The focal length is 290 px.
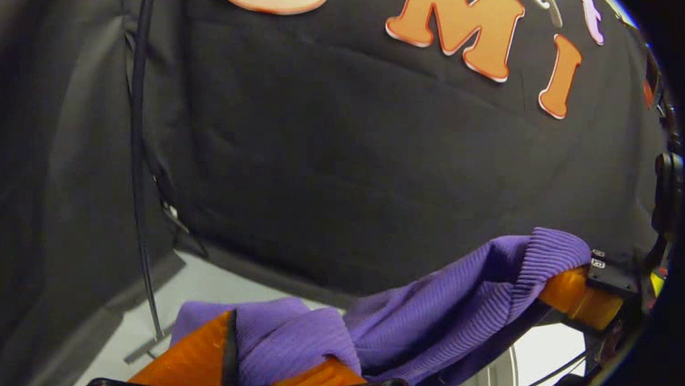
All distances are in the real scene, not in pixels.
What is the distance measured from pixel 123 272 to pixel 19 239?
44.0 centimetres

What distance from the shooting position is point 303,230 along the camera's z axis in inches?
34.10

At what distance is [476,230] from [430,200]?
233mm

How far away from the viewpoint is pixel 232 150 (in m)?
0.73

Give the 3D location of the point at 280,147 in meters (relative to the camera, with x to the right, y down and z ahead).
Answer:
(-0.156, -0.132, 0.720)

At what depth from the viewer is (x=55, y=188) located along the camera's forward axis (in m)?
0.41

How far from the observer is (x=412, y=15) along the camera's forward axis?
52.4 cm

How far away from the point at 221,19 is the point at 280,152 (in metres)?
0.42

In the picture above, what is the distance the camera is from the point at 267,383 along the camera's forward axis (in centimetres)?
8.2

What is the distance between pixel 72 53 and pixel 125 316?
917mm

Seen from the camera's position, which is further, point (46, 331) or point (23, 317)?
point (46, 331)

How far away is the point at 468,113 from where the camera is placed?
648 millimetres

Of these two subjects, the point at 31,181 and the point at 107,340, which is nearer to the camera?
the point at 31,181

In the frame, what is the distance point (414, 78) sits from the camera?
610mm

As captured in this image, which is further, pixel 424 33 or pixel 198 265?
pixel 198 265

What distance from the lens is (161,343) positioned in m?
0.65

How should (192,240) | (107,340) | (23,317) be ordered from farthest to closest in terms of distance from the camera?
1. (192,240)
2. (107,340)
3. (23,317)

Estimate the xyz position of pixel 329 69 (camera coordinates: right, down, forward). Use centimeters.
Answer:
(-1.3, -31.7, 60.8)

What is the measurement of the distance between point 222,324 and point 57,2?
0.74 metres

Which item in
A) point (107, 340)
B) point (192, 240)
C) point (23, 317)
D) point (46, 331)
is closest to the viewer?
point (23, 317)

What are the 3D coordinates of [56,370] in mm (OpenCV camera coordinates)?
(-754, 642, 363)

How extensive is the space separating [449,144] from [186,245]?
3.106ft

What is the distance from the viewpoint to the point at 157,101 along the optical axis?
0.65 m
